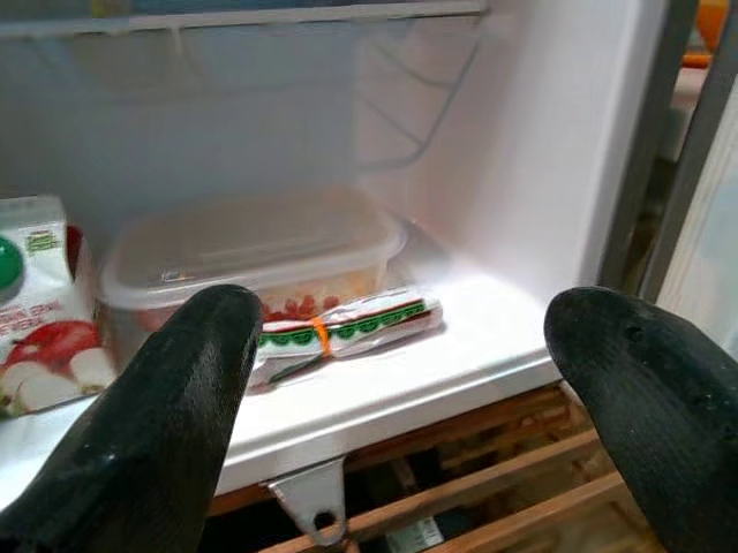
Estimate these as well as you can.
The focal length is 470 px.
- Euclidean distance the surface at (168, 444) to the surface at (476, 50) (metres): 0.302
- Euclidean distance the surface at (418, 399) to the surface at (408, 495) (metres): 0.053
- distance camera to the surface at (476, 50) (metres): 0.295
